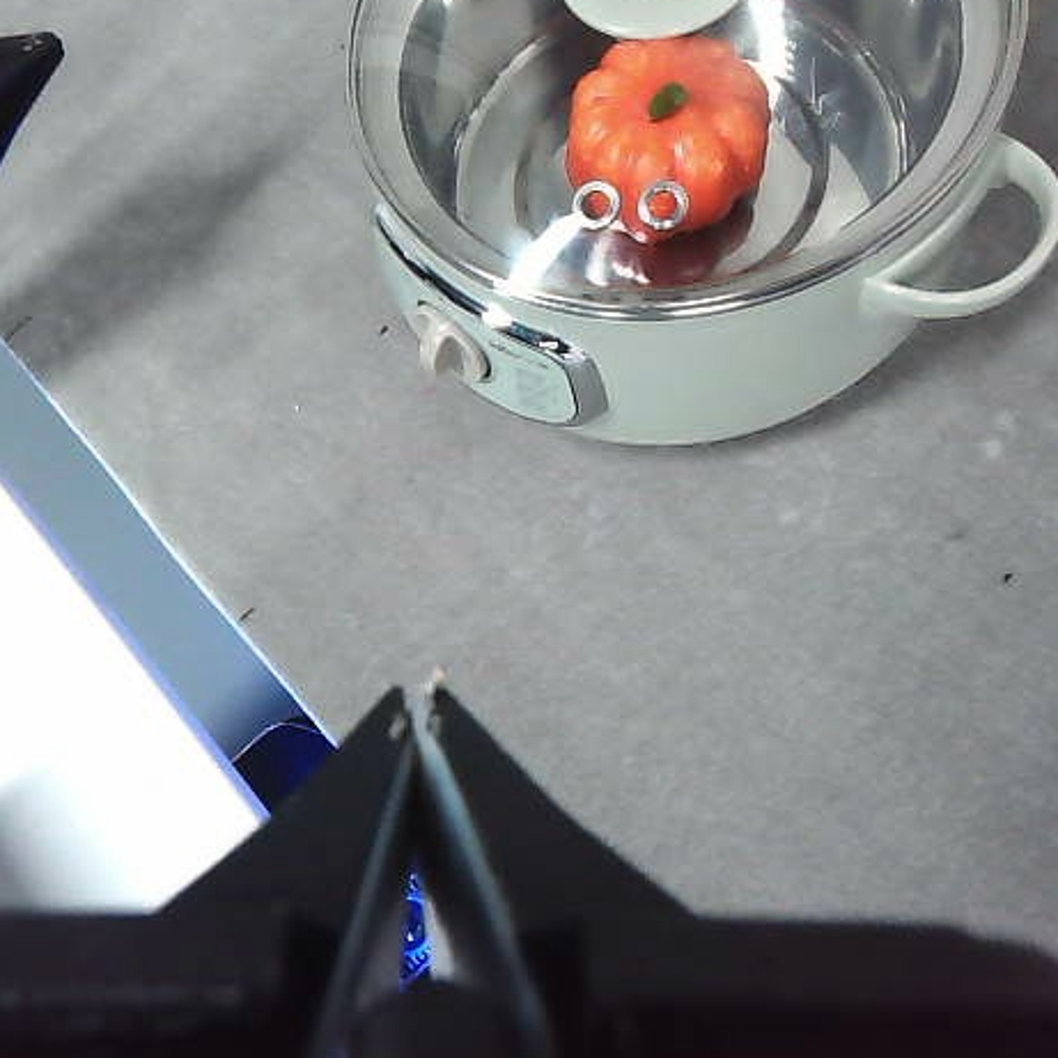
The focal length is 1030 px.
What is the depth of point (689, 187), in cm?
39.8
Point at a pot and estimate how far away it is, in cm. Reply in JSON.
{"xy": [712, 333], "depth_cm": 35.3}
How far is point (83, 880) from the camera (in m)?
0.463
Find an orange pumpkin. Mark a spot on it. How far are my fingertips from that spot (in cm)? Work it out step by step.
Where the fingertips would meet: pixel (416, 712), depth ≈ 13.4 cm
Orange pumpkin: pixel (671, 113), depth ≈ 39.6 cm
Forward = object depth - fingertip depth = 39.6 - 13.4 = 26.2 cm
Right of the fingertips ≈ 9.7 cm
Down from the fingertips ≈ -17.8 cm
Straight-line distance = √(forward² + right² + down²) = √(26.2² + 9.7² + (-17.8)²) = 33.1 cm
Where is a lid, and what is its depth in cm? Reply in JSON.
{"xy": [887, 63], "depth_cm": 43.0}
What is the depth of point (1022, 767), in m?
0.397
